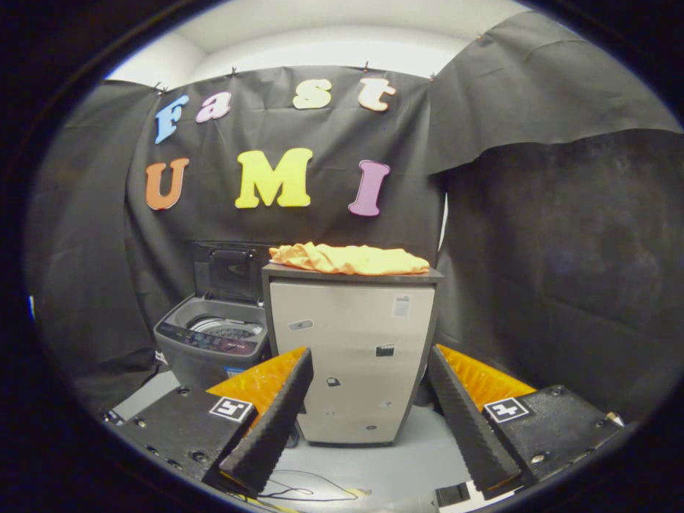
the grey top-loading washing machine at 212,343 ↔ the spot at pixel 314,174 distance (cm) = 90
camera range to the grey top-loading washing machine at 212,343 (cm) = 36
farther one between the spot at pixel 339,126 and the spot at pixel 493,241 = spot at pixel 339,126
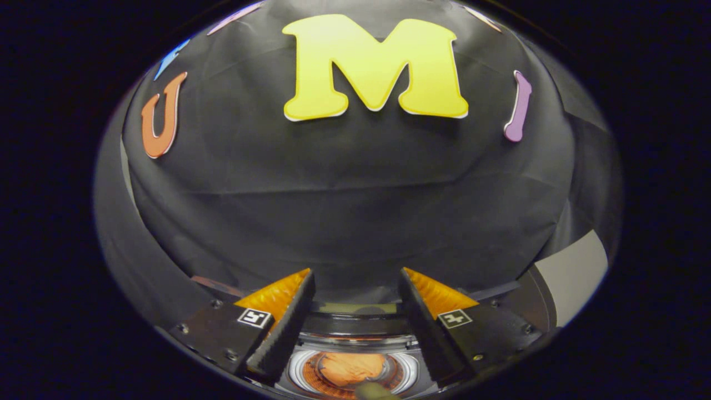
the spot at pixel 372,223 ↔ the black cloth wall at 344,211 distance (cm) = 8
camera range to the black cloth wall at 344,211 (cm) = 43
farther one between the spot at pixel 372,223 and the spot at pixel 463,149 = spot at pixel 372,223
